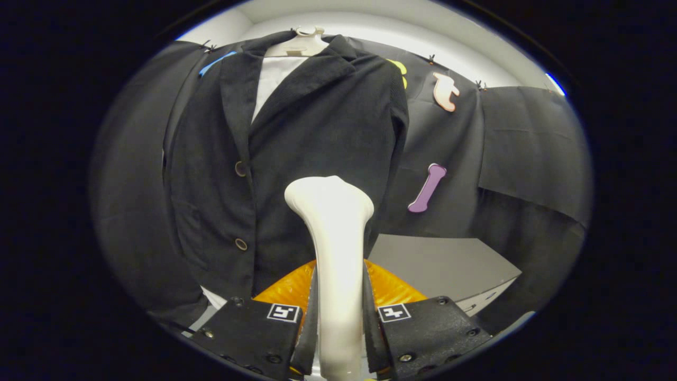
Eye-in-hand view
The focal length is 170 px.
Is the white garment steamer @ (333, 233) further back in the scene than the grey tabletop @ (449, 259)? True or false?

false

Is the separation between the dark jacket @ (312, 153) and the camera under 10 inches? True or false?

true

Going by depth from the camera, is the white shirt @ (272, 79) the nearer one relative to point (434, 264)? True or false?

true

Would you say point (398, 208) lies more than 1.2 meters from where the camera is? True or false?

false

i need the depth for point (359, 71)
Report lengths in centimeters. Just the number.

21

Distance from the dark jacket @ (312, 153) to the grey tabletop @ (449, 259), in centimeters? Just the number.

47

